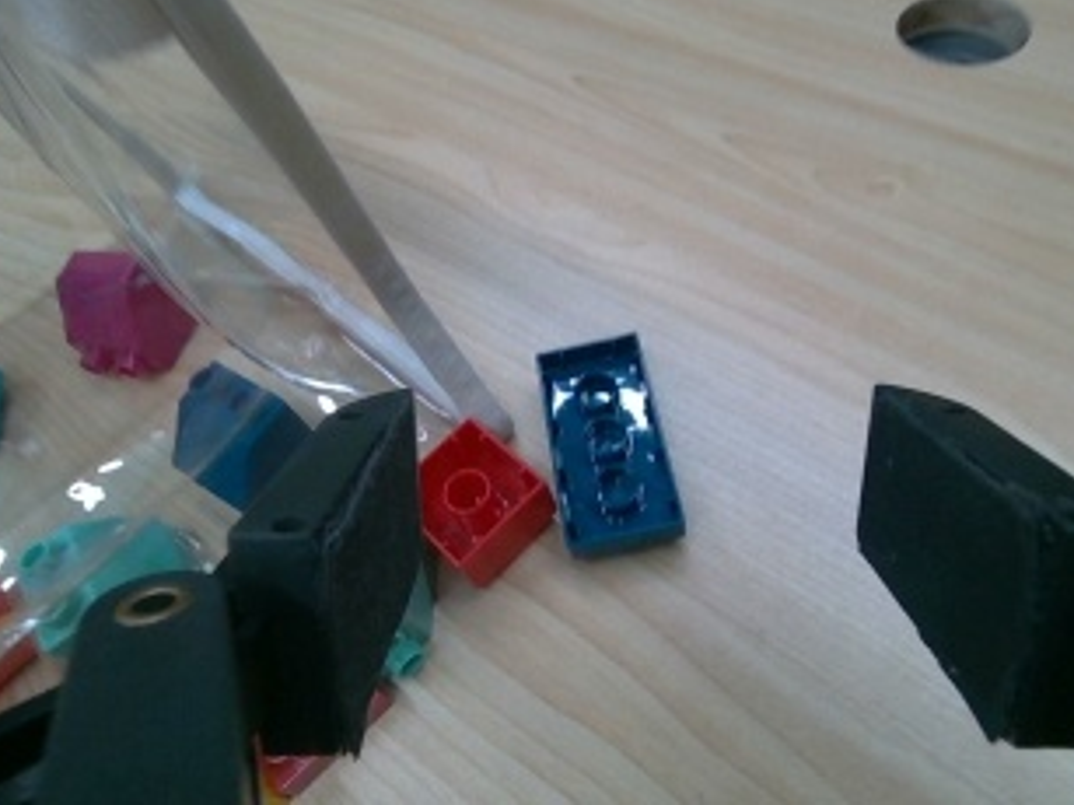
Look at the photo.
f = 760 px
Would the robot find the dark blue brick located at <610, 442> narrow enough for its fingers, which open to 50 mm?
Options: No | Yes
Yes

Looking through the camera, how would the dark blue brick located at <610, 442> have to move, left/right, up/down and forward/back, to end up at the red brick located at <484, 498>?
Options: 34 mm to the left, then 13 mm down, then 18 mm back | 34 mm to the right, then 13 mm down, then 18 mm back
34 mm to the left, then 13 mm down, then 18 mm back

